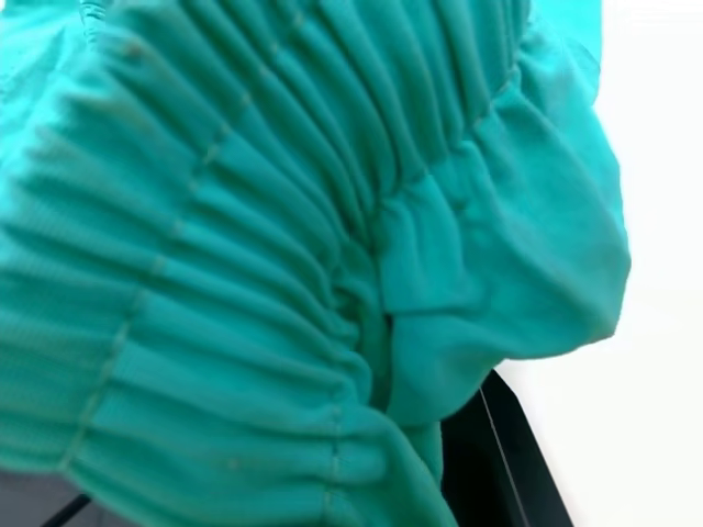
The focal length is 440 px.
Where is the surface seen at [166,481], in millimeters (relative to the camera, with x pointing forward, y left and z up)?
(79, 33, -40)

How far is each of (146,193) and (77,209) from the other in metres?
0.011

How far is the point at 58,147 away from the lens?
61 mm

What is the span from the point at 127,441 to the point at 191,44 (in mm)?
71

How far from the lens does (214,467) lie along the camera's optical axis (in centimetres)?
8.0

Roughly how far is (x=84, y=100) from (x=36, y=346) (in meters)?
0.040

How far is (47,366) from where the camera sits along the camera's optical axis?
0.071m

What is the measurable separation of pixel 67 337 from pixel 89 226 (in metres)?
0.021

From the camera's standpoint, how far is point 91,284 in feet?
0.235

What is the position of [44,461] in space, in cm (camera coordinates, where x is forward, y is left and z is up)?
(6.5, 4.6, -3.0)

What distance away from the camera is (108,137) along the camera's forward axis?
0.065 meters

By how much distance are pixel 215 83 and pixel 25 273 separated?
0.042 metres

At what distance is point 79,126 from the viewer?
0.207ft

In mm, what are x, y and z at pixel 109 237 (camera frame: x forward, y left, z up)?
(68, 38, 4)

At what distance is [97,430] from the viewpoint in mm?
82

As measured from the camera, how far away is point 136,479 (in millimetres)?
75

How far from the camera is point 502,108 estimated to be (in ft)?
0.272

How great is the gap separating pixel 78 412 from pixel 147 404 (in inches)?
0.49
